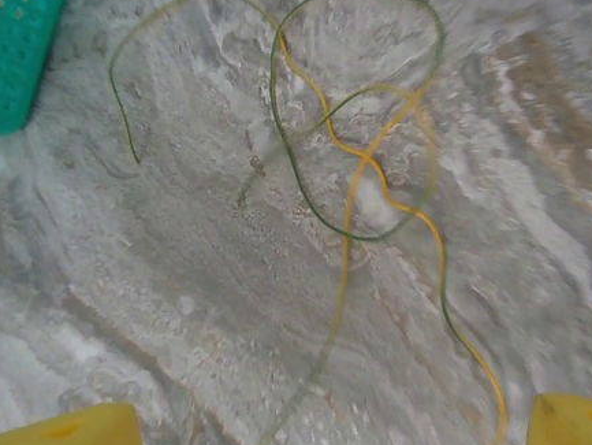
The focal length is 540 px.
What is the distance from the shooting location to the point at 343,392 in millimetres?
239

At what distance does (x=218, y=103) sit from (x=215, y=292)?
0.098m

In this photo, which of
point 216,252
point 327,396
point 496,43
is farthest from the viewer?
point 216,252

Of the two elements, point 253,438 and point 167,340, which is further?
point 167,340

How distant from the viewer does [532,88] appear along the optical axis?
0.211 m

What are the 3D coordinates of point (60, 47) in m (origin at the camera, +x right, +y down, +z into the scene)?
(-0.147, -0.110, 0.341)

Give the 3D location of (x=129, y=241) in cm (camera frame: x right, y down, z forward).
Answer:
(-9.3, 1.1, 30.4)

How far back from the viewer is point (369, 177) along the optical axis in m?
0.241

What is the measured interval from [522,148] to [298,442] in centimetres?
16.4

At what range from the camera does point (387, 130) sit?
239 mm

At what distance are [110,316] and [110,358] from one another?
0.023m

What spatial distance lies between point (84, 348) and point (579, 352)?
259 millimetres

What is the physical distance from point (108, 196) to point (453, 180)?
0.196m

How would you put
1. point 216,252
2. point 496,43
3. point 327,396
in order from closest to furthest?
point 496,43 → point 327,396 → point 216,252

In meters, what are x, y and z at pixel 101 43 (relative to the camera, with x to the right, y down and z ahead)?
(-0.116, -0.107, 0.325)

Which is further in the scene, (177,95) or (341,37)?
(177,95)

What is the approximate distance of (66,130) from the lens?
0.334 meters

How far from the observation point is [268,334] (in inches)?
10.19

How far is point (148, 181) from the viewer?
0.987 ft

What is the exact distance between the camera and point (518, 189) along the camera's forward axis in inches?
8.31

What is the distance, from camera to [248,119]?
0.273m

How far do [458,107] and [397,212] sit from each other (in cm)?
5.2

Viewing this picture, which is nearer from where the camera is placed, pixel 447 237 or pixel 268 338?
pixel 447 237
